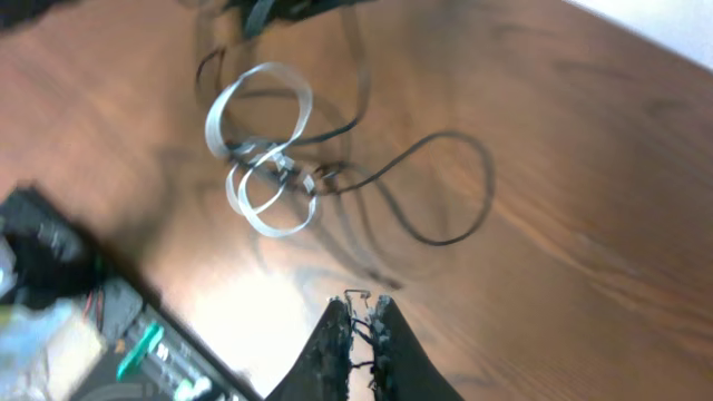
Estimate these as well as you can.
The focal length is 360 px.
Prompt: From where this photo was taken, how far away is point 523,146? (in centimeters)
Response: Around 50.8 centimeters

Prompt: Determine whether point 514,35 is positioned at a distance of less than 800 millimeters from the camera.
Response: Yes

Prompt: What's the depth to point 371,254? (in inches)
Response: Around 19.7 inches

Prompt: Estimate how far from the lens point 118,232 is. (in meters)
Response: Around 0.540 meters

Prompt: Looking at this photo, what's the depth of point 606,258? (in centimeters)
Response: Around 47.0 centimeters

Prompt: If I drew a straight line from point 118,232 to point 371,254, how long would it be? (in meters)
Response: Around 0.382 meters

